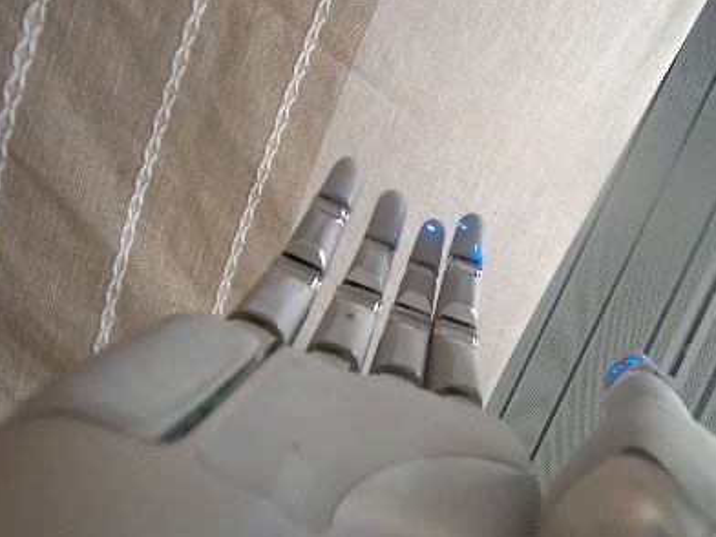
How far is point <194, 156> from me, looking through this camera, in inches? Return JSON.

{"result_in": 18.8}

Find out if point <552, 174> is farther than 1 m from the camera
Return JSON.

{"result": false}

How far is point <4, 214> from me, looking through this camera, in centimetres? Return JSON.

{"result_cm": 44.1}

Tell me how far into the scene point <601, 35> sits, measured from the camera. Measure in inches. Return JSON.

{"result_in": 23.5}

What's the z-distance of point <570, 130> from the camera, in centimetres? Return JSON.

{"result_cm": 62.7}

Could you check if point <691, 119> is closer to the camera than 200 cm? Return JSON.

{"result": true}

